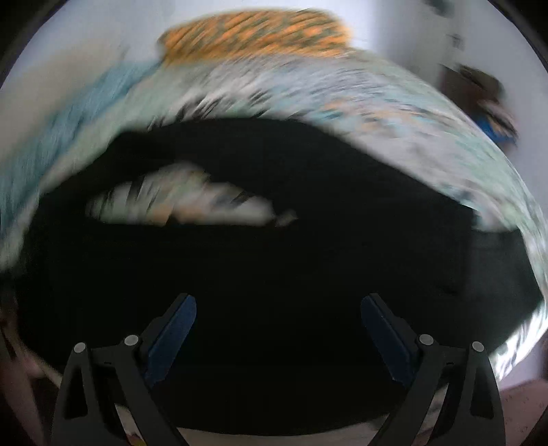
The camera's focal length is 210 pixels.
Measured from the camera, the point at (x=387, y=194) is 20.3 centimetres away.
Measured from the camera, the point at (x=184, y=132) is 31.4 centimetres away.
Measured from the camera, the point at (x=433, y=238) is 16.5 centimetres away.
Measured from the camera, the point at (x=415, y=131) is 29.9 centimetres away.
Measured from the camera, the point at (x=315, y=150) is 25.1 centimetres away.
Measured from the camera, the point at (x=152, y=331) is 6.8 centimetres away.
